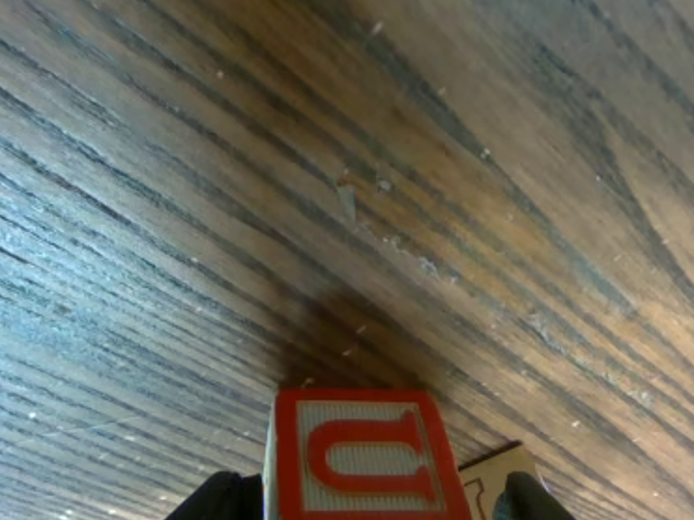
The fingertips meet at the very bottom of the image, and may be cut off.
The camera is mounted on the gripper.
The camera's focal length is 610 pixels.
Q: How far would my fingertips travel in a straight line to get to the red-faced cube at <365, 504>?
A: Close to 7 mm.
